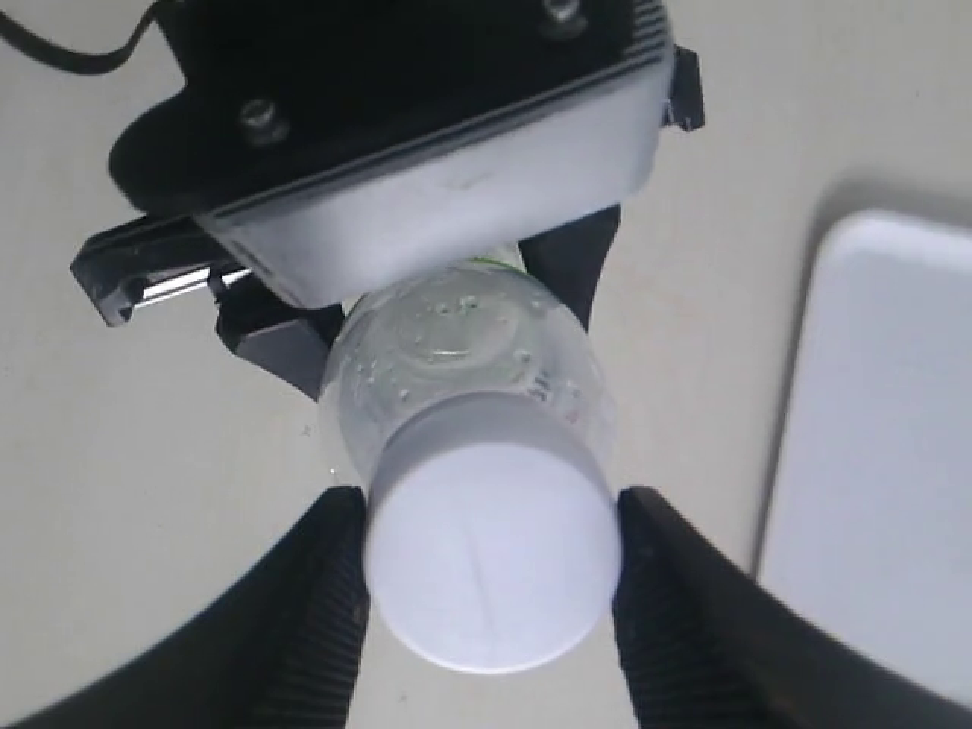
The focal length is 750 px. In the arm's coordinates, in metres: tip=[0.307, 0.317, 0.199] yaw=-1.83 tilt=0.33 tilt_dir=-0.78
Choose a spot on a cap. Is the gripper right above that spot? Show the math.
Cap: at (494, 538)
Spot straight below the gripper: (396, 374)
Offset right in the image ≈ -0.004 m
Offset up in the image ≈ 0.006 m (as if seen from straight overhead; perspective puts the point's pixel below the landing spot)
Image right, in the arm's axes = (cos(yaw), sin(yaw)) = (cos(-1.83), sin(-1.83)) = (-0.256, -0.967)
Image up, in the arm's axes = (-sin(yaw), cos(yaw)) = (0.967, -0.256)
Move = offset right × image right + offset up × image up = -0.004 × (-0.256, -0.967) + 0.006 × (0.967, -0.256) = (0.007, 0.002) m
Goal = tip + move = (0.307, 0.317) + (0.007, 0.002) = (0.314, 0.319) m
Length of the move = √(0.007² + 0.002²) = 0.007 m
Lined up (within 0.02 m)? 0.007 < 0.02, so yes
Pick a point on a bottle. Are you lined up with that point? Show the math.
Bottle: at (467, 409)
Spot straight below the gripper: (396, 374)
Offset right in the image ≈ -0.005 m (as if seen from straight overhead; perspective puts the point's pixel right of the landing spot)
Offset up in the image ≈ 0.022 m (as if seen from straight overhead; perspective puts the point's pixel below the landing spot)
Image right, in the arm's axes = (cos(yaw), sin(yaw)) = (cos(-1.83), sin(-1.83)) = (-0.256, -0.967)
Image up, in the arm's axes = (-sin(yaw), cos(yaw)) = (0.967, -0.256)
Move = offset right × image right + offset up × image up = -0.005 × (-0.256, -0.967) + 0.022 × (0.967, -0.256) = (0.023, -0.001) m
Goal = tip + move = (0.307, 0.317) + (0.023, -0.001) = (0.330, 0.316) m
Length of the move = √(0.023² + (-0.001)²) = 0.023 m
Lined up (within 0.02 m)? 0.023 ≥ 0.02, so no
